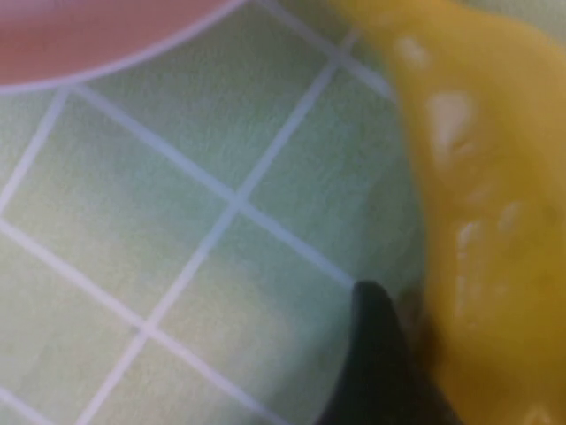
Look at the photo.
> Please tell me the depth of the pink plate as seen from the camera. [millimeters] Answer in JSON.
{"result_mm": 114}
